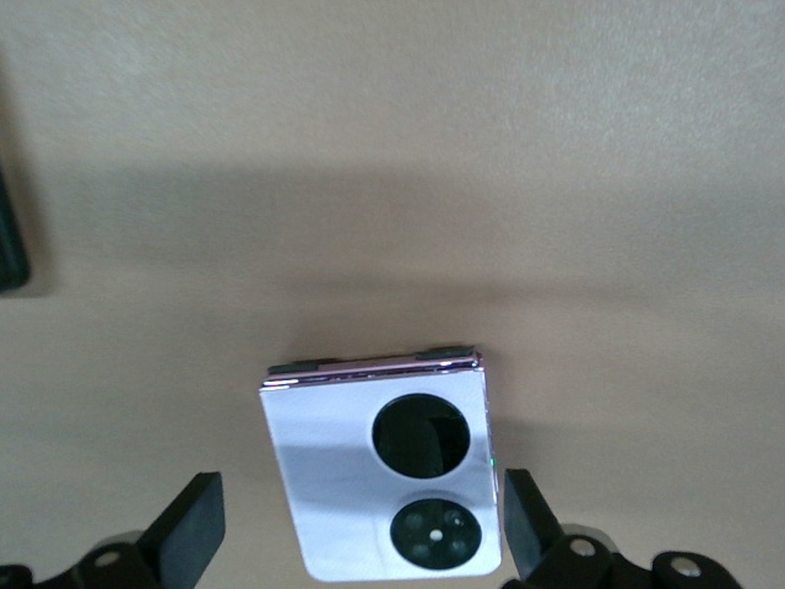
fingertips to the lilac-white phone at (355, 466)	0.006 meters.
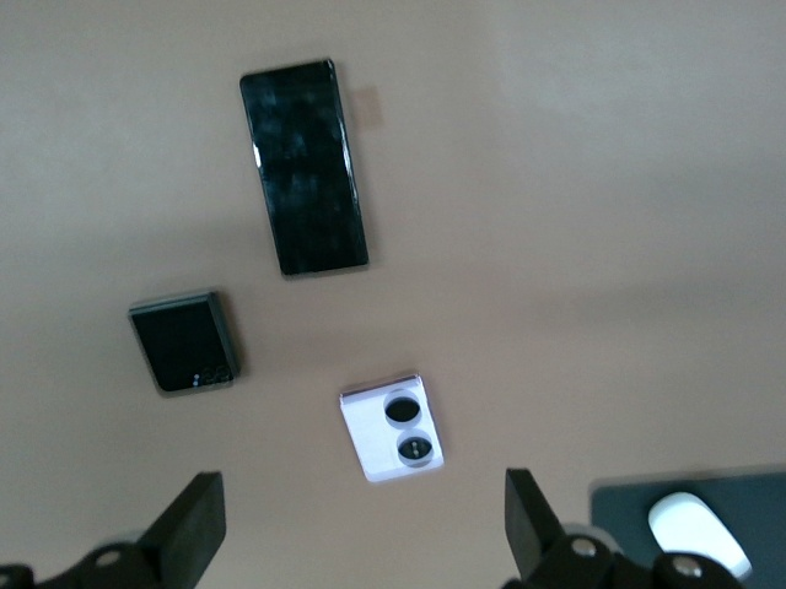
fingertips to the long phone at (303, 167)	0.273 meters.
